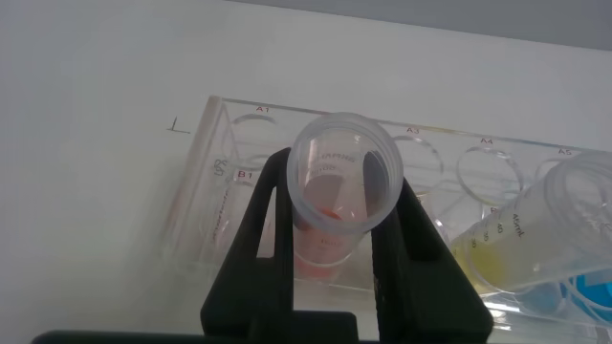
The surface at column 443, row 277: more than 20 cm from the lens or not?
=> no
